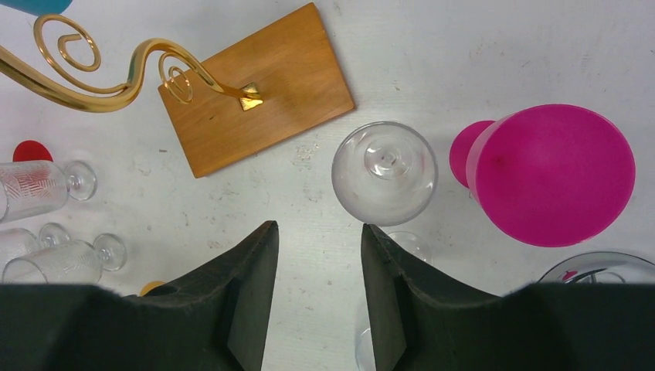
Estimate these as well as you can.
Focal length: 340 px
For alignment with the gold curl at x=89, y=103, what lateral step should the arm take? 4.8 in left
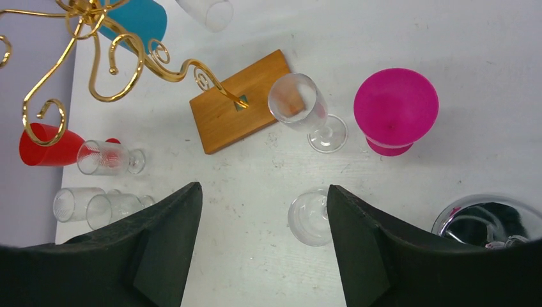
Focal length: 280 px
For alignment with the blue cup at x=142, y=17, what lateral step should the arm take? 6.7 in left
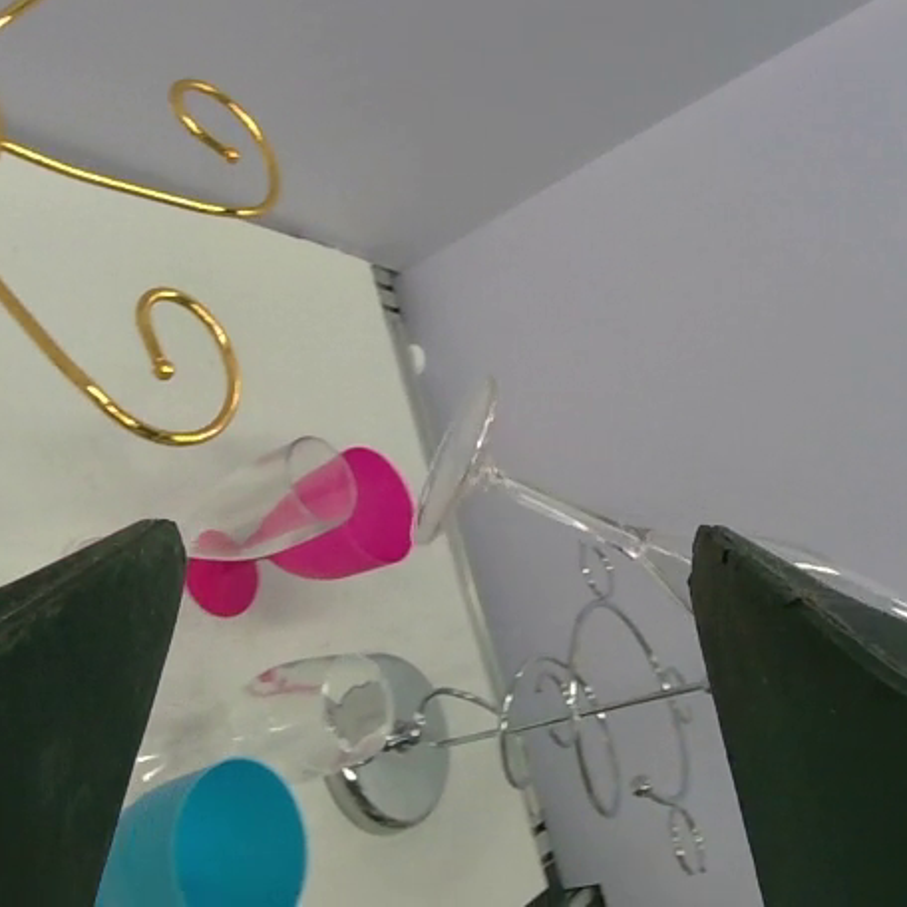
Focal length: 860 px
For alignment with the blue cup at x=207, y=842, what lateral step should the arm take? 4.8 in left
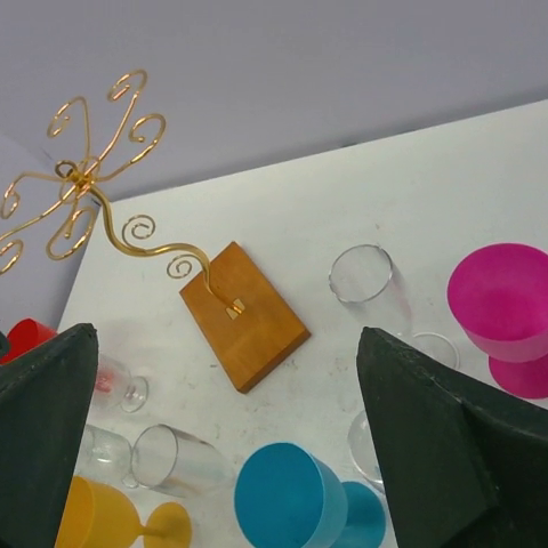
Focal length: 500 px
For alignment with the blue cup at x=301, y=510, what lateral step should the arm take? 2.1 in right
